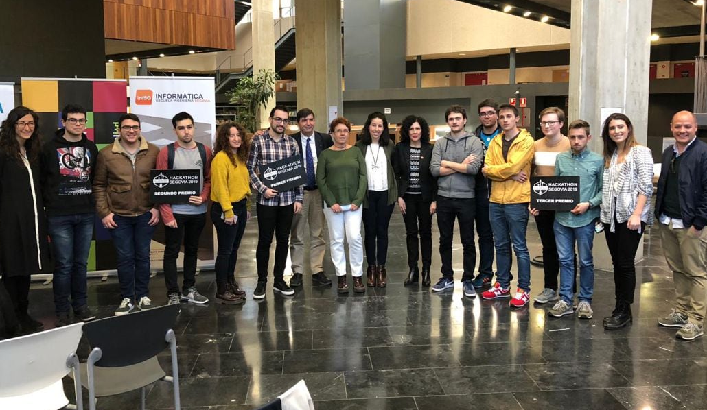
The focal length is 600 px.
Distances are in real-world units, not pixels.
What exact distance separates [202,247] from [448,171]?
3.07 metres

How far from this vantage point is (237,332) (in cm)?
481

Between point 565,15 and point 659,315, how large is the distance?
14.6m

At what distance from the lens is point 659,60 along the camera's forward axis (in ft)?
70.7

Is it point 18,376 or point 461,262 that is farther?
point 461,262

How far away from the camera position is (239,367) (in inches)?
161

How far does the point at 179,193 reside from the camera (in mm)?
5230

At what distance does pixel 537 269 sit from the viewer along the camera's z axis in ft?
22.6

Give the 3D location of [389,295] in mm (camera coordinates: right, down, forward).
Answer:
(347, 876, 5806)

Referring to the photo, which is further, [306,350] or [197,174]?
[197,174]

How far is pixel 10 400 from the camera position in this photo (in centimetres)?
254

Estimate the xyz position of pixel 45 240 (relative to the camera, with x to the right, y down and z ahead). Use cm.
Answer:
(-249, 29, 491)

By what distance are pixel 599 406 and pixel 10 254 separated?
4.38 metres

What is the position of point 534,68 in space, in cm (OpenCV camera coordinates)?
(717, -543, 2381)

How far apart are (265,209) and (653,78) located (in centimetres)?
1929

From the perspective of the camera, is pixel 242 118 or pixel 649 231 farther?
pixel 242 118

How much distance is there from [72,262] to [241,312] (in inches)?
58.0

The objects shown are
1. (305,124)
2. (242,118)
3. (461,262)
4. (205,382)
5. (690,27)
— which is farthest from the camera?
(690,27)

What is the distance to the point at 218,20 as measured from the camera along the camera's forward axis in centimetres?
1781

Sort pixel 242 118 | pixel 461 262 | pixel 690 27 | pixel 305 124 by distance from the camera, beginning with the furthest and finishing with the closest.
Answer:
pixel 690 27
pixel 242 118
pixel 461 262
pixel 305 124

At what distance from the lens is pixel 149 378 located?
9.61ft

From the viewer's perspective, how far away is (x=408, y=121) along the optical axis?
19.1ft

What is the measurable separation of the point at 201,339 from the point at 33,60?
4.54 metres
